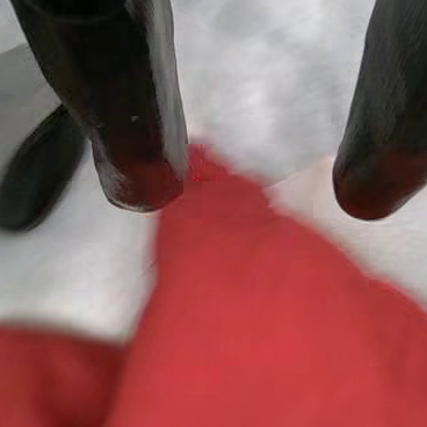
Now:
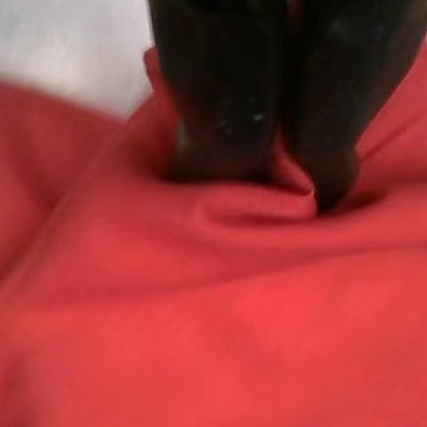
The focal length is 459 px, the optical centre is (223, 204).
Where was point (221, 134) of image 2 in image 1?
on the gripper
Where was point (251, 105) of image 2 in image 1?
on the gripper
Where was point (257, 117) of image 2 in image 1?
on the gripper
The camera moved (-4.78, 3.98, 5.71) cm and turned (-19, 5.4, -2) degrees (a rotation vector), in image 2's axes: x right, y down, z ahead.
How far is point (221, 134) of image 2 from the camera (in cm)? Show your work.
In image 1: it moves with the camera, so can't triangulate
Depth ≈ 6.4 cm
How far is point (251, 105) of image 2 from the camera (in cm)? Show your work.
In image 1: it moves with the camera, so can't triangulate
Depth ≈ 5.9 cm
